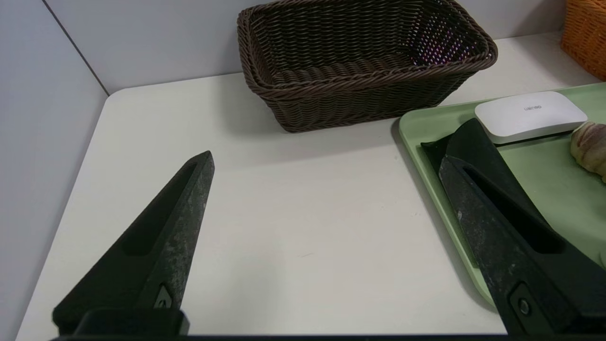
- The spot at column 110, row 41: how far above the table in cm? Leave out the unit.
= 8.4
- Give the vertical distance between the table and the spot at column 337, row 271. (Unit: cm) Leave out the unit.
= 0.0
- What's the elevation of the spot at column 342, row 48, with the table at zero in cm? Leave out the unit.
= 3.4
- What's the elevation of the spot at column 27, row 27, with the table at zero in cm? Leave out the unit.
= 14.1
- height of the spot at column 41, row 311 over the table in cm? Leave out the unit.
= 0.0
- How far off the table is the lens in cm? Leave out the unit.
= 29.9
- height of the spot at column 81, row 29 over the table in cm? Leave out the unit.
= 10.6
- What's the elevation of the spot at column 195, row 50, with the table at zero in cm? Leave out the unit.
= 5.0
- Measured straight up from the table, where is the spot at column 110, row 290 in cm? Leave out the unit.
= 23.8
